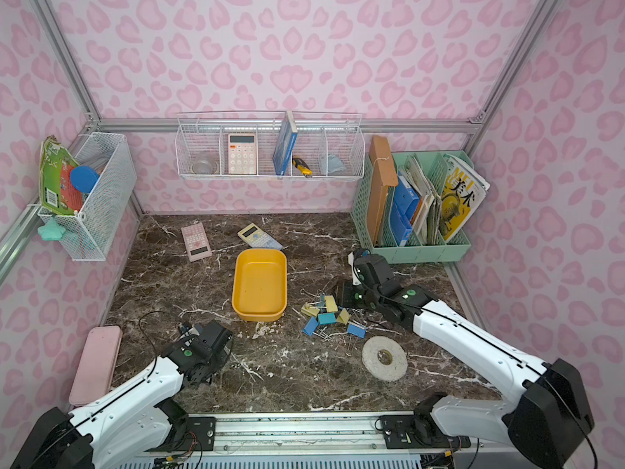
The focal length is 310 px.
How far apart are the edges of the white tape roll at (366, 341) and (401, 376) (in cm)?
12.0
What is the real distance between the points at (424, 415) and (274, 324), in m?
0.438
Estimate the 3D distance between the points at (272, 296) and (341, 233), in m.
0.376
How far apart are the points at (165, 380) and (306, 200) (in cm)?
86.6
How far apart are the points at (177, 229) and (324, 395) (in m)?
0.770
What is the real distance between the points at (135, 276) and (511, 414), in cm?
102.3
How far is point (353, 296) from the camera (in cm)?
73.3
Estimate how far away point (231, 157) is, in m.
0.964
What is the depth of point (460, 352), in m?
0.498
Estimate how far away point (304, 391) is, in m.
0.813
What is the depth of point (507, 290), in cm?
91.4
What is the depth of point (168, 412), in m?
0.650
